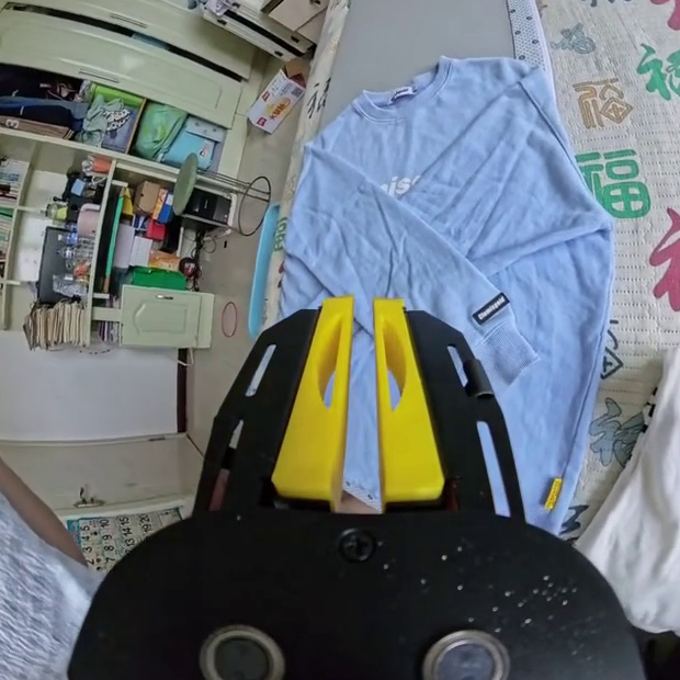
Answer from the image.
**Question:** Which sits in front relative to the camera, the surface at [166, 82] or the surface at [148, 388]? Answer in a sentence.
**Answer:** The surface at [166, 82] is closest.

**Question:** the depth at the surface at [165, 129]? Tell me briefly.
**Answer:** About 202 cm from the camera.

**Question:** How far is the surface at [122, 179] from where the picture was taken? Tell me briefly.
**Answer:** 204 cm from the camera.

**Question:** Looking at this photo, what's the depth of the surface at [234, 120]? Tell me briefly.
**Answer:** 235 cm.

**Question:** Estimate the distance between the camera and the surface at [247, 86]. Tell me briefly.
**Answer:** Around 230 cm.

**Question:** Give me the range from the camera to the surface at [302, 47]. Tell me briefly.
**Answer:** About 161 cm.

